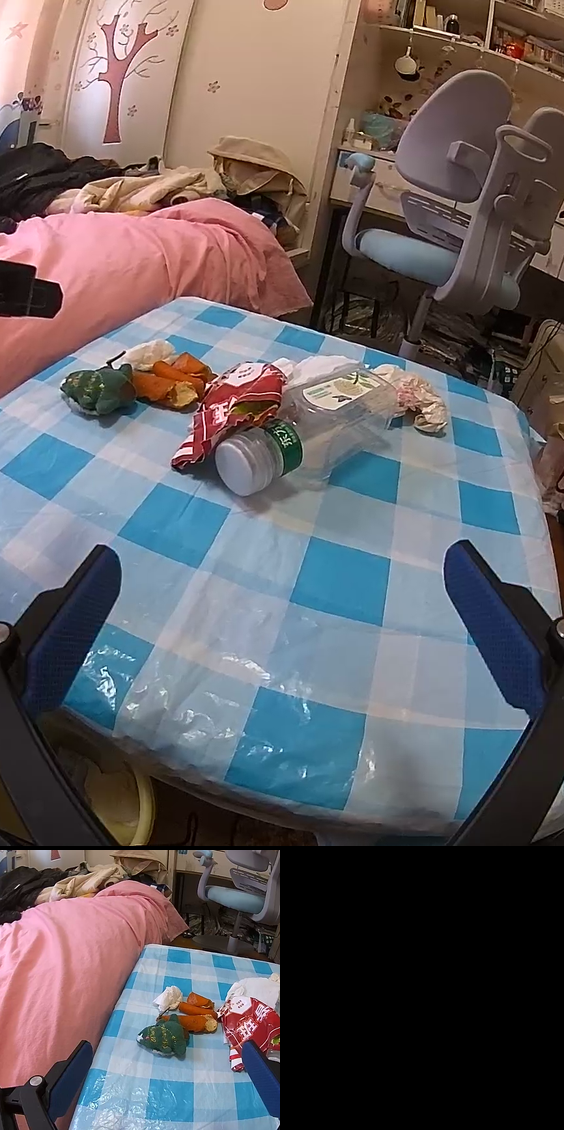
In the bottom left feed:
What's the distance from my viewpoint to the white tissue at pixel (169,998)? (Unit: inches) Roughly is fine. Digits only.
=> 12
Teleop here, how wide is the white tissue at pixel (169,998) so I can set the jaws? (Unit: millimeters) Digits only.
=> 37
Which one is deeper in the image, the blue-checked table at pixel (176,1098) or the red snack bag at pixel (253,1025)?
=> red snack bag
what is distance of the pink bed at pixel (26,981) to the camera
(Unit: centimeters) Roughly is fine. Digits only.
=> 26
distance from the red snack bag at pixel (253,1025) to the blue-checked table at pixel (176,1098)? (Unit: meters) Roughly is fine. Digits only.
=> 0.15
